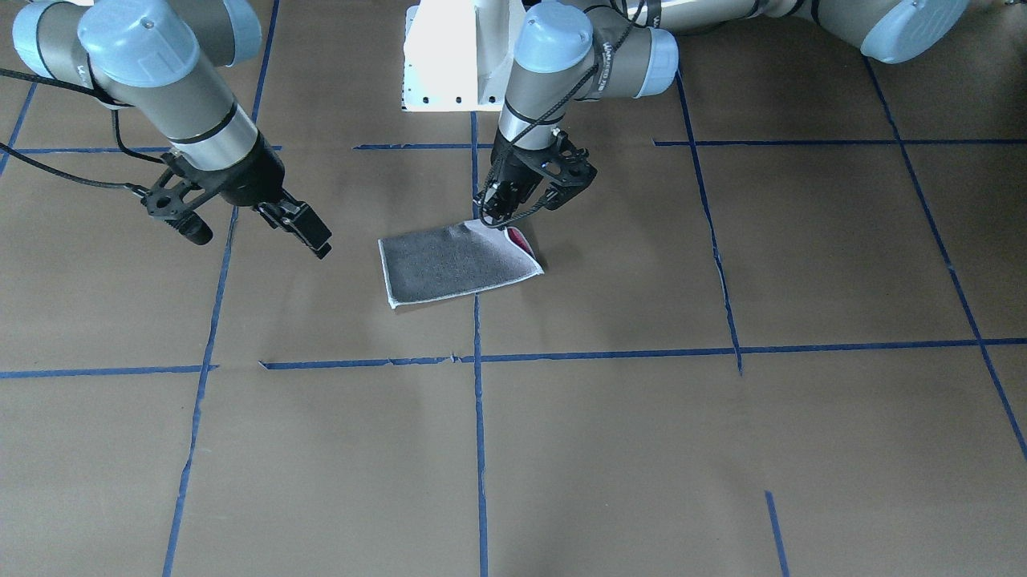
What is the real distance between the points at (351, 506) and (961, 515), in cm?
84.6
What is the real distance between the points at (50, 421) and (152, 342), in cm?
16.1
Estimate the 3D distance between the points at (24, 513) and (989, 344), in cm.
141.9
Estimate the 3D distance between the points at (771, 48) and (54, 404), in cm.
138.7
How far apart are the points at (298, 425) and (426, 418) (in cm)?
17.9
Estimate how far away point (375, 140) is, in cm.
99.3
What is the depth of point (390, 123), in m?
1.01
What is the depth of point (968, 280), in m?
0.93
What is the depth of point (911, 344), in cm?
87.5
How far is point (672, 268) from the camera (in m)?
0.91
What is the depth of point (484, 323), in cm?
85.5
